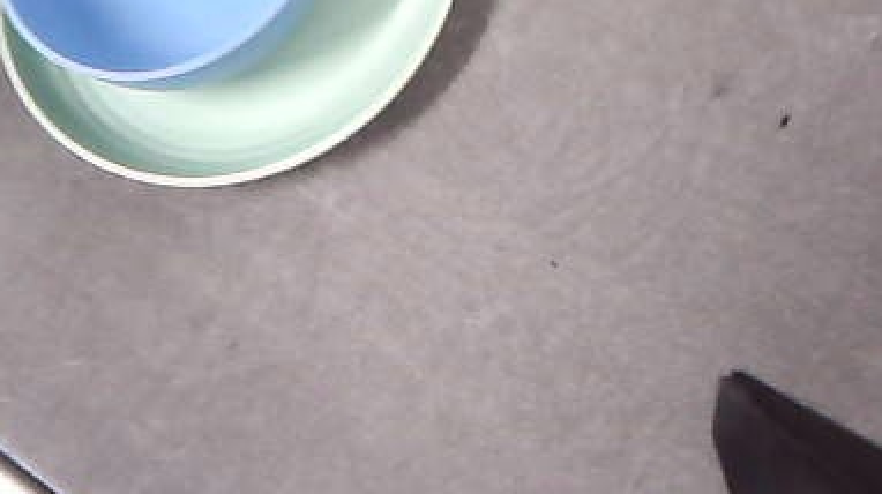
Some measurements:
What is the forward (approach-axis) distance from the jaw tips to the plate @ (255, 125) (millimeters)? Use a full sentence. Counting only the direction the gripper points, the plate is ahead of the jaw tips by 282 mm.
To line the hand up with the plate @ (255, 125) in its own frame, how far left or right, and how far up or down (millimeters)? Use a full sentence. The sideways and vertical offset from the gripper's axis to the plate @ (255, 125) is 31 mm left and 64 mm down.
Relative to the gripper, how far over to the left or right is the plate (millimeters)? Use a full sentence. Measured sideways from the fingers, the position of the plate is 31 mm left.
